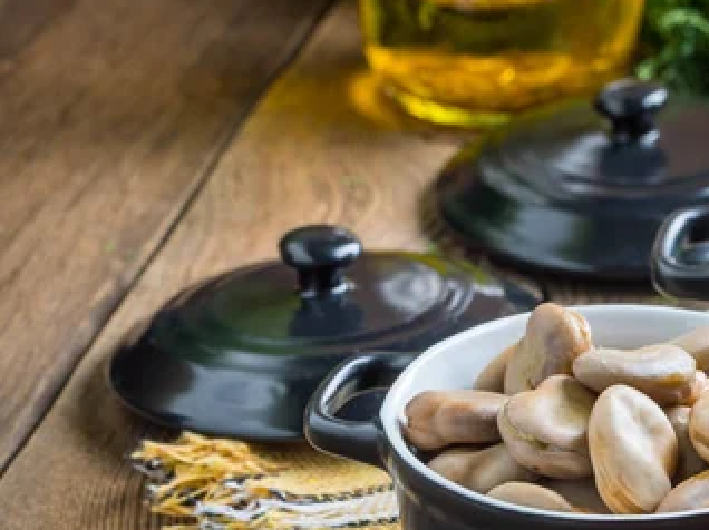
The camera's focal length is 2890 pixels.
Weighing the yellow oil at (496, 32) against the black pot lid at (295, 330) for camera distance, the nearer is the black pot lid.
The camera sees point (3, 228) at a depth of 33.6 inches.
Depth-wise, of the white bowl interior at (640, 332) and point (146, 203), the nearer is the white bowl interior at (640, 332).
